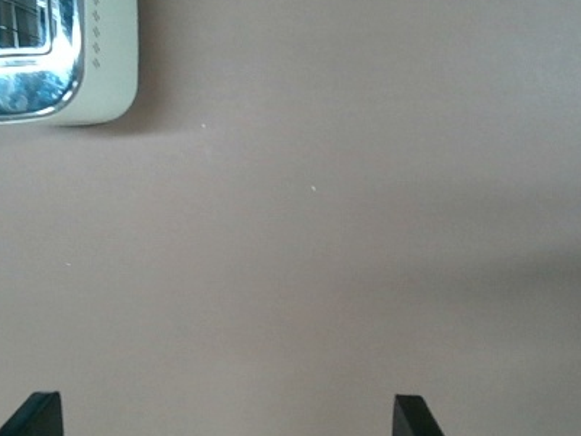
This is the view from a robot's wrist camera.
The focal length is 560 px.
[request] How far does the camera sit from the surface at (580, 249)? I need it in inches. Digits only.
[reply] 24.8
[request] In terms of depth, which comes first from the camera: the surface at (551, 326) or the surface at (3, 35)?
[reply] surface at (3, 35)
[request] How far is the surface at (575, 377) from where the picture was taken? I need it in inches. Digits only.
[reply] 25.6
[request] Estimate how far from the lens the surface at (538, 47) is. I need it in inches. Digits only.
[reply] 23.6
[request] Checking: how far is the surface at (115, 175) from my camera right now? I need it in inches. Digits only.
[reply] 24.7
